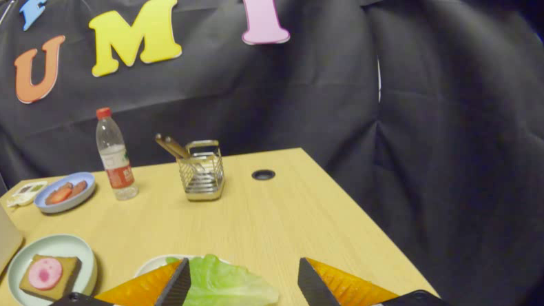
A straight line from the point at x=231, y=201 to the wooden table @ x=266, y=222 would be 10.5cm long.
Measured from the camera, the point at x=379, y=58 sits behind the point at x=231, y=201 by 26.6cm.
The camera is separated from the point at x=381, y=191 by 80.5cm.
